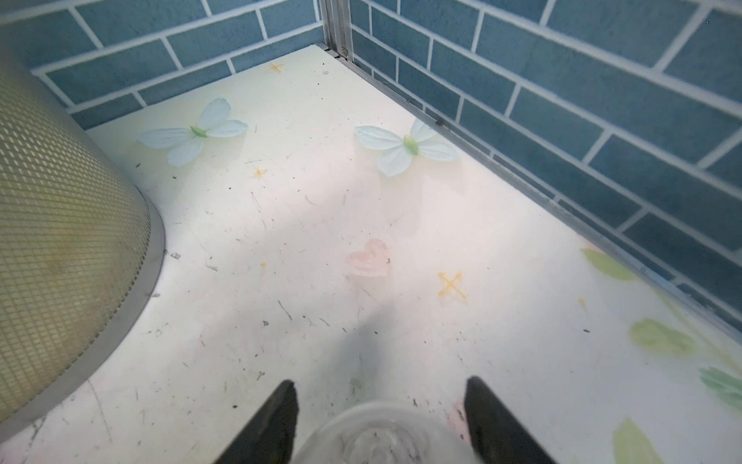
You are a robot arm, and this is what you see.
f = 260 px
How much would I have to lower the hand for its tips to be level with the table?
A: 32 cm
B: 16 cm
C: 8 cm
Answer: C: 8 cm
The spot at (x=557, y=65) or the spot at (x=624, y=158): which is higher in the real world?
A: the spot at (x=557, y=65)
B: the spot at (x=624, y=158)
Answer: A: the spot at (x=557, y=65)
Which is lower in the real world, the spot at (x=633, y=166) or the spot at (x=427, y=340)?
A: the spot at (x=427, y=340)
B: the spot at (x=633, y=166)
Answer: A: the spot at (x=427, y=340)
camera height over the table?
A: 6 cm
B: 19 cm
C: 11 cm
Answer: B: 19 cm
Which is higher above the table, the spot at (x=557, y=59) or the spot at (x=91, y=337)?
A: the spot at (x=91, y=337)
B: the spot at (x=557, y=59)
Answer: B: the spot at (x=557, y=59)
